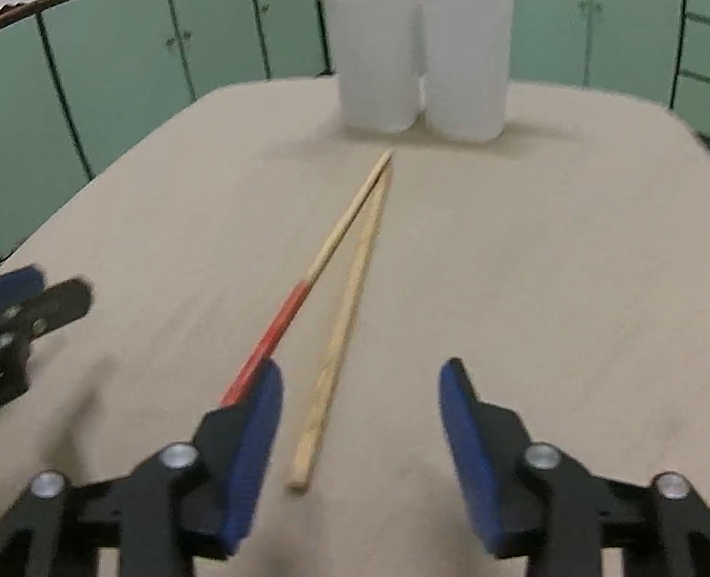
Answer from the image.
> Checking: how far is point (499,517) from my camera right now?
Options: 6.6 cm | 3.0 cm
6.6 cm
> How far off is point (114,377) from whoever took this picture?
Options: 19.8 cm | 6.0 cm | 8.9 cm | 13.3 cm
19.8 cm
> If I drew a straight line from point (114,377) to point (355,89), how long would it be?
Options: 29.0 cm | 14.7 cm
29.0 cm
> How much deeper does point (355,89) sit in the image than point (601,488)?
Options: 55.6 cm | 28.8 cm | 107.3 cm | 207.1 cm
28.8 cm
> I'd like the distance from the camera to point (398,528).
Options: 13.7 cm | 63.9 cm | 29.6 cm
13.7 cm
